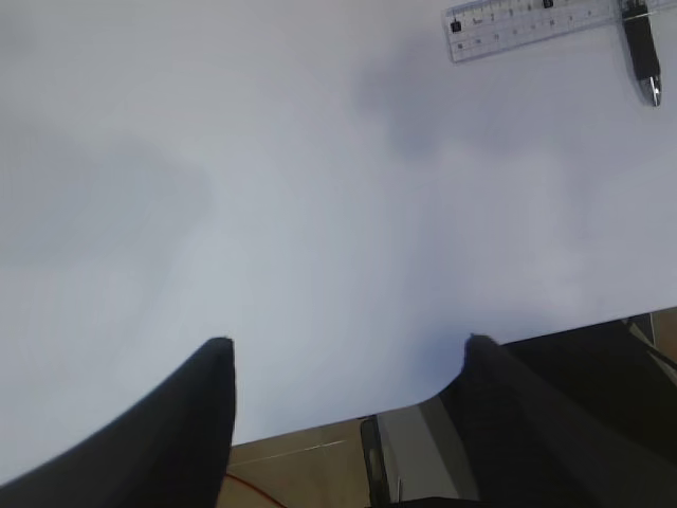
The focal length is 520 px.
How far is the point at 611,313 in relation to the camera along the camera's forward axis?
0.307m

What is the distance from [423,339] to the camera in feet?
1.009

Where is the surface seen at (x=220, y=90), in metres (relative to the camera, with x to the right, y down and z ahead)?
(-0.066, -0.081, 0.291)

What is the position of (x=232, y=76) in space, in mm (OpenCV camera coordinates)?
(-60, -89, 291)

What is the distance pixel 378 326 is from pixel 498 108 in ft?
0.468

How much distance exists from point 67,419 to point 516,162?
0.988ft

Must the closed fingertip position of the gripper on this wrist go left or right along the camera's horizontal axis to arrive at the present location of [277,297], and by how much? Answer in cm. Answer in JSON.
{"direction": "left", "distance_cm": 3.8}

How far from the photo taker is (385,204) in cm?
29.9

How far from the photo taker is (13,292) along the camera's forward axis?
300 mm

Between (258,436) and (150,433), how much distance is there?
0.251 meters

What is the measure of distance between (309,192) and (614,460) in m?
0.239

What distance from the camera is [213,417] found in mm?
102

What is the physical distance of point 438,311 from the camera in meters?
0.306

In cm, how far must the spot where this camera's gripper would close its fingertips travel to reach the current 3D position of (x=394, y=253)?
18.5

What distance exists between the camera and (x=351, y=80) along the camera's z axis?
0.958 ft

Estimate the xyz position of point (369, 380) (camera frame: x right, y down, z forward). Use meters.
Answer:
(0.018, 0.086, 0.310)

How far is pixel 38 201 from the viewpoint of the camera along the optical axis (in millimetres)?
295

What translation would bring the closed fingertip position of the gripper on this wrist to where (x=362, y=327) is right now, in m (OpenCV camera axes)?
(0.011, 0.022, 0.186)

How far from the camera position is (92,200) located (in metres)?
0.296

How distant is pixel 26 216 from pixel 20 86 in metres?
0.072

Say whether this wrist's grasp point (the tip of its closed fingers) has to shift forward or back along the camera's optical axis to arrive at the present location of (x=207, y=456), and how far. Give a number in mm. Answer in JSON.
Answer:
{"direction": "back", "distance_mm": 22}

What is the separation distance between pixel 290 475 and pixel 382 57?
1.181m
